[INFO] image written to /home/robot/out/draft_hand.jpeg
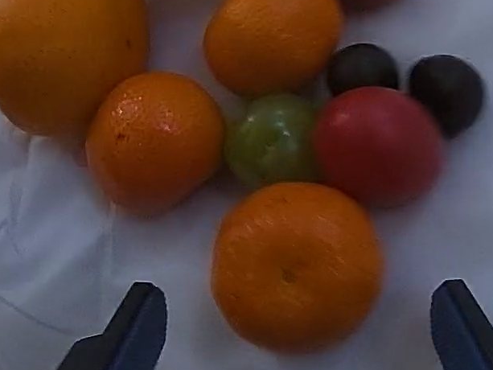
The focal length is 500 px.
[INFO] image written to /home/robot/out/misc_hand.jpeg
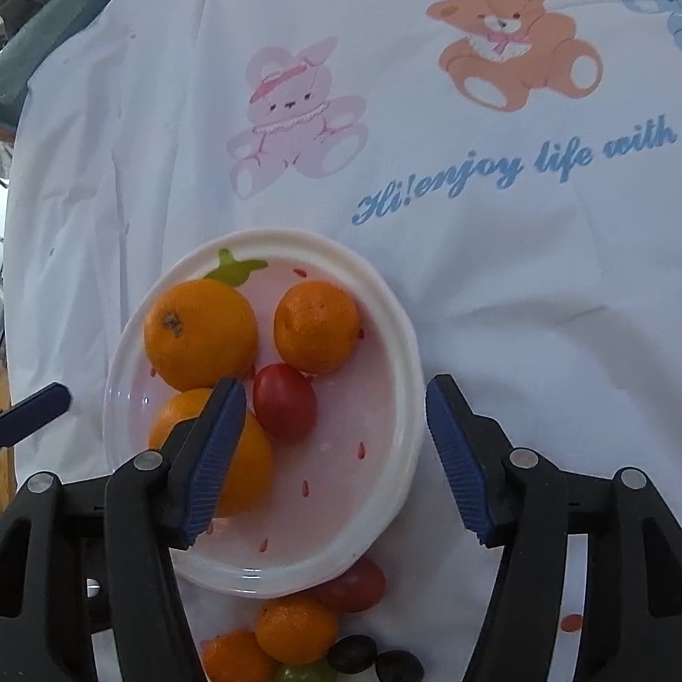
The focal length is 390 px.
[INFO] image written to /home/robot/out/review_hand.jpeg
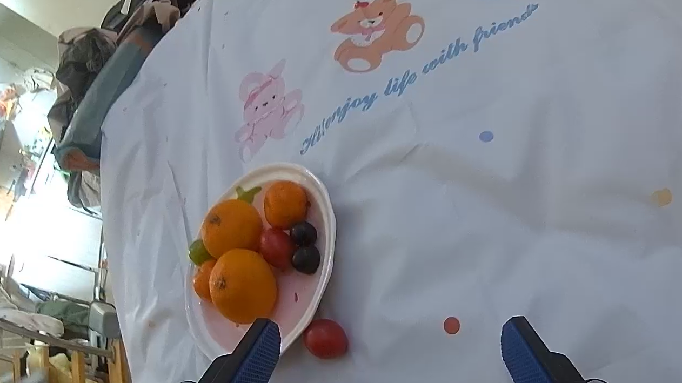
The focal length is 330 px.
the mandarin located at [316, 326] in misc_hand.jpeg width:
4.2cm
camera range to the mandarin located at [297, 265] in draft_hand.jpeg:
10.9cm
